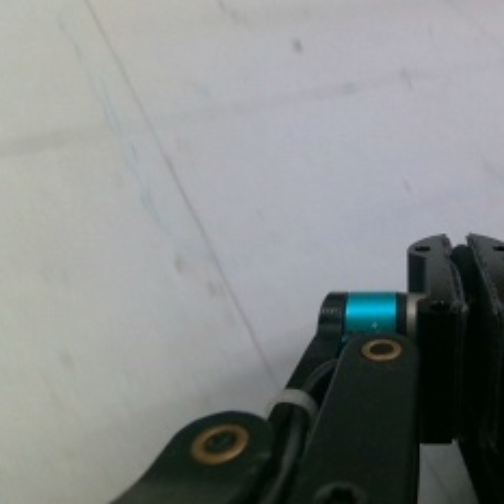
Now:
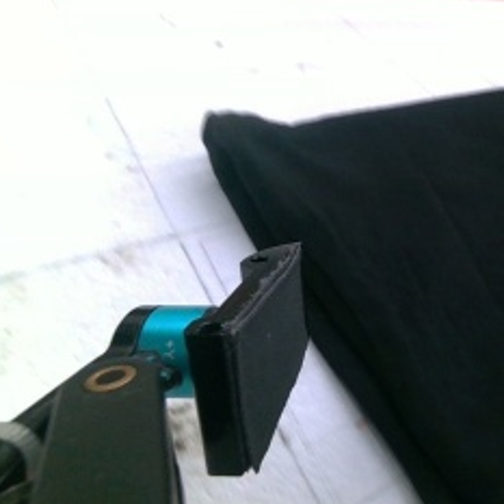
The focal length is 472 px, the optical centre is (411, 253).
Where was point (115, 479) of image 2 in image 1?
on the gripper
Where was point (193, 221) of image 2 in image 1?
hidden
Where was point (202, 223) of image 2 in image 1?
hidden
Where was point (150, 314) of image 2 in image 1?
on the gripper
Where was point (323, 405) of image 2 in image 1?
out of view
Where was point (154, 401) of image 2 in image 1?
on the gripper
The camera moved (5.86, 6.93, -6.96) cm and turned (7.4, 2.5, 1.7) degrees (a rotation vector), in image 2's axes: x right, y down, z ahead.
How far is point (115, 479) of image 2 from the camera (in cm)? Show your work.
In image 1: it moves with the camera, so can't triangulate
Depth by eye ≈ 4.7 cm
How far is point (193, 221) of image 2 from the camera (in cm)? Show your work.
In image 1: hidden, so can't triangulate
Depth by eye ≈ 19.8 cm
